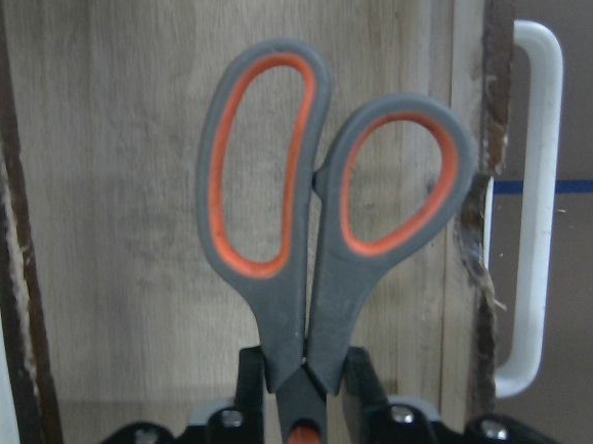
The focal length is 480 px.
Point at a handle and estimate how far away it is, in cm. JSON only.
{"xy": [533, 37], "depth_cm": 19.9}
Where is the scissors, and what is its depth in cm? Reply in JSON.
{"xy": [304, 361], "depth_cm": 15.0}
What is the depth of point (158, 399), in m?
0.26
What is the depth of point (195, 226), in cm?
24.4
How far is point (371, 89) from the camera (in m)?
0.23
